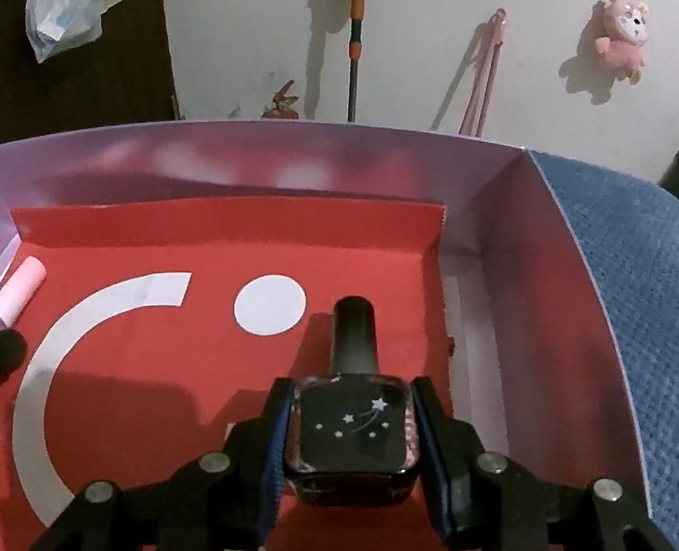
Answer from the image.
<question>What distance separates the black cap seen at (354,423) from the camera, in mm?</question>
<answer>99 millimeters or so.</answer>
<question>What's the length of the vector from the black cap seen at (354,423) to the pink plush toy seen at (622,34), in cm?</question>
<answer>Roughly 116.8 centimeters.</answer>
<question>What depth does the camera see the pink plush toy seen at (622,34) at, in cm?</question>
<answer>Close to 69.9 centimeters.</answer>
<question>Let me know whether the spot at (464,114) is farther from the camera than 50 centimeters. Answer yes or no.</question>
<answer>Yes.</answer>
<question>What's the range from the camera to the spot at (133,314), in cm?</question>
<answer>It's about 16.9 centimeters away.</answer>
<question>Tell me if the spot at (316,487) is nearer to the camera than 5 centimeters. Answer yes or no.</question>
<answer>No.</answer>
